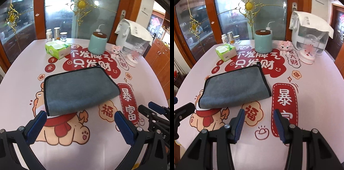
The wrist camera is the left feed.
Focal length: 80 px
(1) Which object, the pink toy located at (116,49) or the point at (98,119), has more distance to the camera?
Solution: That's the pink toy located at (116,49).
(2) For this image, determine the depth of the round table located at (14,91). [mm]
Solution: It's 268 millimetres away.
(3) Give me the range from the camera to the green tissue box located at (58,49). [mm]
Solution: 377 millimetres.
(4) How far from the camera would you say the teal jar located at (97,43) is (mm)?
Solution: The camera is 431 millimetres from the teal jar located at (97,43).
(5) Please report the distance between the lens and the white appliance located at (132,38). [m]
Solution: Around 0.47 metres.
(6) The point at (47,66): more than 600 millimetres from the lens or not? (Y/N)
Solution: N
